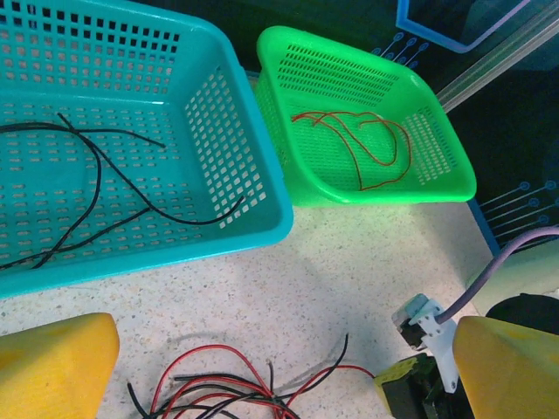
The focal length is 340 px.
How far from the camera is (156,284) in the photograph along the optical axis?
330mm

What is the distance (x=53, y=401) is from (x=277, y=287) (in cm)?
33.3

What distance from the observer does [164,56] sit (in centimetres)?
37.6

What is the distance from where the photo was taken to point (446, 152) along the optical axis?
0.59m

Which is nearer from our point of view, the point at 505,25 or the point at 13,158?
the point at 13,158

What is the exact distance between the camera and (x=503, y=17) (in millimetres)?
606

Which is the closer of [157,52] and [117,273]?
[117,273]

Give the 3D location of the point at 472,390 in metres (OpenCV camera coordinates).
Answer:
(0.049, 0.046, 0.085)

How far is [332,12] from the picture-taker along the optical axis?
49.8 cm

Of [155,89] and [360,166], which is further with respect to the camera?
[360,166]

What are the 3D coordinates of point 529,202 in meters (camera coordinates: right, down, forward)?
(0.500, -0.014, 0.671)

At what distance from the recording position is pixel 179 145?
16.00 inches

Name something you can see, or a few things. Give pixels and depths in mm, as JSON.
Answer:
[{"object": "green basket", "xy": [301, 188], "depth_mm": 389}, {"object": "teal basket", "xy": [253, 188], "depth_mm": 338}]

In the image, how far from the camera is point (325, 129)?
0.56 m

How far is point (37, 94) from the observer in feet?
1.13

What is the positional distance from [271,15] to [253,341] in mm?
427

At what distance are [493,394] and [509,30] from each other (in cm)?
78.7

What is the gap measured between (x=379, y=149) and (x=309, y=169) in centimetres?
29.9
